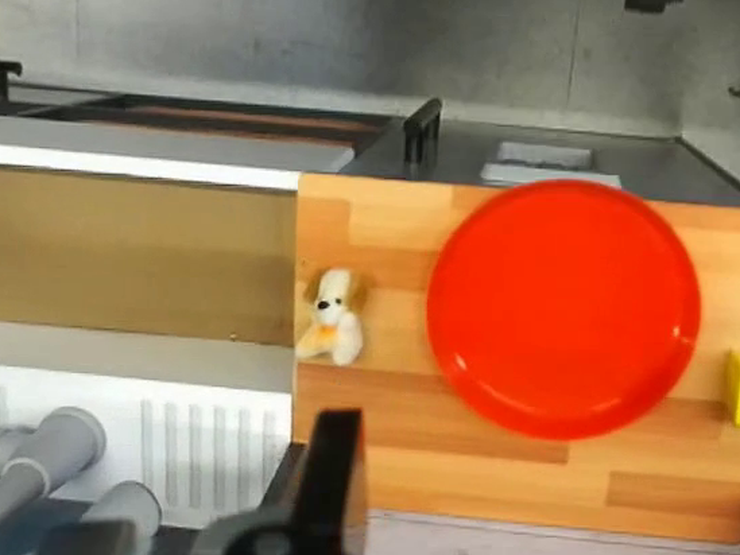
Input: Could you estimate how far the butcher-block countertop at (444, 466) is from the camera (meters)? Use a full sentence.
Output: From the look of it, the butcher-block countertop at (444, 466) is 0.721 m from the camera.
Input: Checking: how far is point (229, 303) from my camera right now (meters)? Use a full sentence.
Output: In camera coordinates, point (229, 303) has a depth of 0.819 m.
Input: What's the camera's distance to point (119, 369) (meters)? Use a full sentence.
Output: From where the picture was taken, point (119, 369) is about 0.765 m away.
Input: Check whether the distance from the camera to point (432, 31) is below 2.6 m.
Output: Yes
